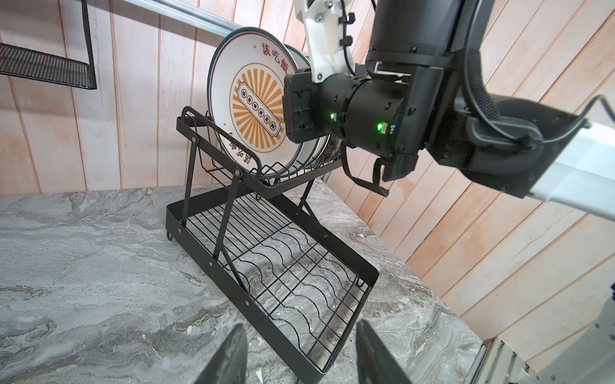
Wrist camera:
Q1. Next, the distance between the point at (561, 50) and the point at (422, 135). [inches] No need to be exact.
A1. Roughly 25 in.

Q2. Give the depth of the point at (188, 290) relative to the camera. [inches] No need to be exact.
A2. Around 16 in.

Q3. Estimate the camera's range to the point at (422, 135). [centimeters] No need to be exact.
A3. About 19 cm.

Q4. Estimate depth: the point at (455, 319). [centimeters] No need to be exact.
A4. About 62 cm.

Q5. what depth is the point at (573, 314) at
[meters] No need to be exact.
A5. Close to 0.53 m.

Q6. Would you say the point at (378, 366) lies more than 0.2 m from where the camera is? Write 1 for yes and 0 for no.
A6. 0

